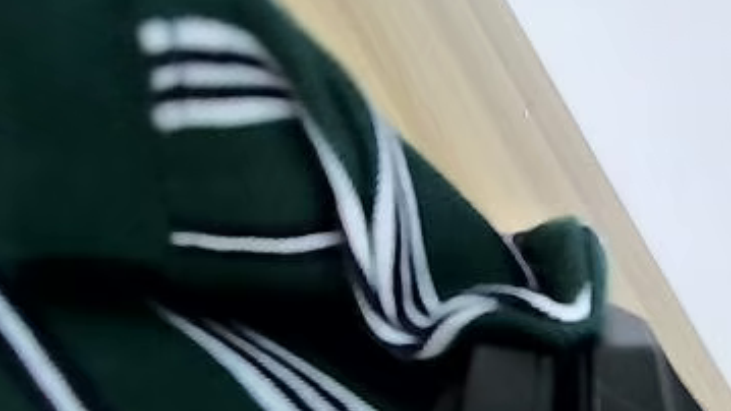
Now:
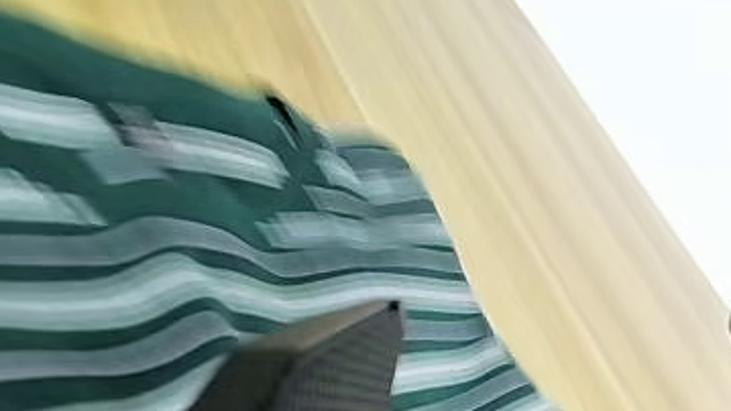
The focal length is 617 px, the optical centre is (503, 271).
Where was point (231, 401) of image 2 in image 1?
on the gripper
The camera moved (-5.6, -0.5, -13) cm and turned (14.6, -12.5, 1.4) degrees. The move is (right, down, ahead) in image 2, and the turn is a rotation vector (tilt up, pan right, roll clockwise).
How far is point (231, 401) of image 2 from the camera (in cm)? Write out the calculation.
In image 1: it moves with the camera, so can't triangulate
Estimated depth ~ 6.4 cm
